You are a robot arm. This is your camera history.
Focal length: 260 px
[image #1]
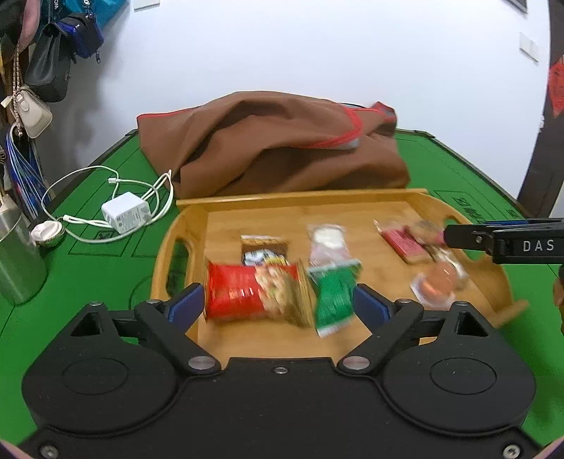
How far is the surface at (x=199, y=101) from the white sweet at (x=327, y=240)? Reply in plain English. Somewhere around 0.651 m.
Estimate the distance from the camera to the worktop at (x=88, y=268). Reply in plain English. 0.258 m or so.
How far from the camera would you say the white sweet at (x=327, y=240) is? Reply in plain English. Roughly 0.272 m.
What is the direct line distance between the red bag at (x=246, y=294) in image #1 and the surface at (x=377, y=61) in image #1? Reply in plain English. Around 0.793 m.
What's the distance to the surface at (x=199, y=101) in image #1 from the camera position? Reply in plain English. That's 0.708 m.
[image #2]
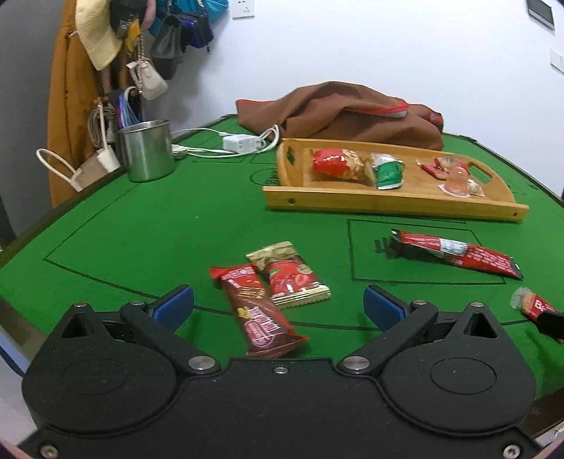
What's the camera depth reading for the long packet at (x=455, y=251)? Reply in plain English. Approximately 0.198 m.
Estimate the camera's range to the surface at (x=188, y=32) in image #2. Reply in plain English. It's 0.614 m away.
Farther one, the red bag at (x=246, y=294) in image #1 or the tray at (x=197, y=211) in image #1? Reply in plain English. Farther: the tray
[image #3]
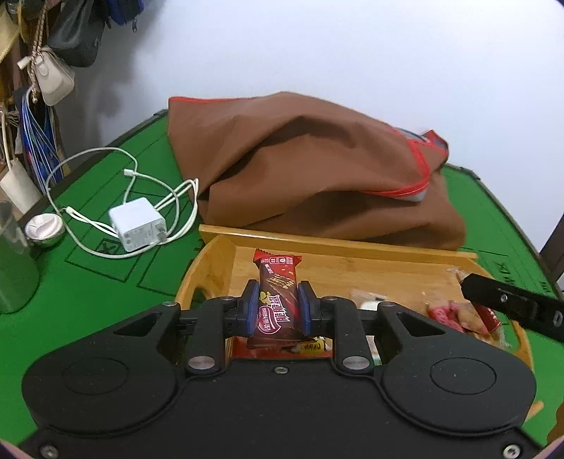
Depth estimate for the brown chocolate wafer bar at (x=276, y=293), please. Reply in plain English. Around 0.148 m.
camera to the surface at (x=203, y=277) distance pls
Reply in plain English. That's 0.219 m.
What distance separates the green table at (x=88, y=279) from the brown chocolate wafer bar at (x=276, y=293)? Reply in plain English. 0.220 m or so.
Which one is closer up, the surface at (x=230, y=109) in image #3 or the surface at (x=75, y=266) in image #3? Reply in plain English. The surface at (x=75, y=266) in image #3 is nearer the lens.
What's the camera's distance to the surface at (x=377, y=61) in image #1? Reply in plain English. It's 0.662 m away.
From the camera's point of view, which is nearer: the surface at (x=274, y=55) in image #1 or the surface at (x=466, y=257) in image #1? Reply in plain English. The surface at (x=466, y=257) in image #1 is in front.
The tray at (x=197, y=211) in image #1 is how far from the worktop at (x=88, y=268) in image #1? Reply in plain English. About 0.163 m, straight-line.
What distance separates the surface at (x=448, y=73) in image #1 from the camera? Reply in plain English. Estimated at 0.670 m.
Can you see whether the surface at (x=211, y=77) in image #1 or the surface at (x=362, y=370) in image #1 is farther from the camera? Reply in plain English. I think the surface at (x=211, y=77) in image #1.
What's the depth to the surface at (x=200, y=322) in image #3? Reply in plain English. Roughly 0.081 m.
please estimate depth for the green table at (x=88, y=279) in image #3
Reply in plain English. Close to 0.224 m.
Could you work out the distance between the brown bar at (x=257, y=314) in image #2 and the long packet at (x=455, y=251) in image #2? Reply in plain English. About 0.179 m.
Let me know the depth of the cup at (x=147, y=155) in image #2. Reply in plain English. Its depth is about 0.374 m.
